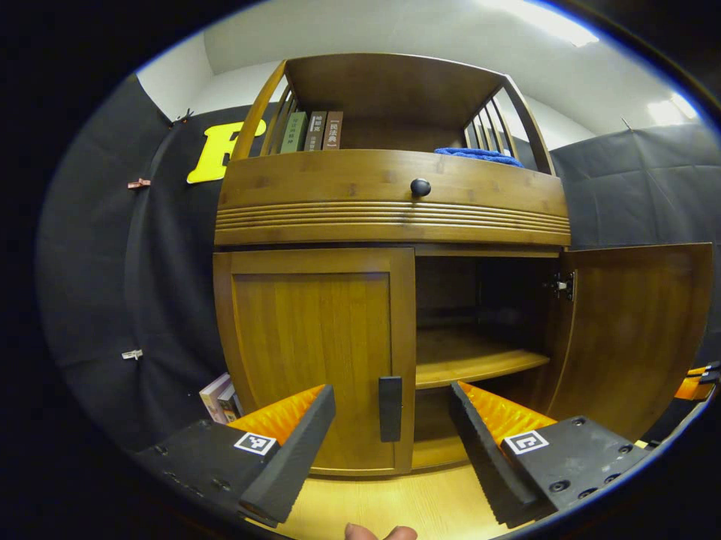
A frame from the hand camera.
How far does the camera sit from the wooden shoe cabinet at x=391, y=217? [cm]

29.3 centimeters.

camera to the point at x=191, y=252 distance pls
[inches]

26.7 inches.

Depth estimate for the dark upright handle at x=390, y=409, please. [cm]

27.0 centimeters.

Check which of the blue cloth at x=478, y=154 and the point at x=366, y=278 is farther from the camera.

The blue cloth at x=478, y=154.

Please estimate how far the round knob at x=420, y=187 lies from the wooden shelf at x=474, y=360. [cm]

34.9 centimeters.

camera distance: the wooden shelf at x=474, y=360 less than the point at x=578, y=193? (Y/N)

Y.

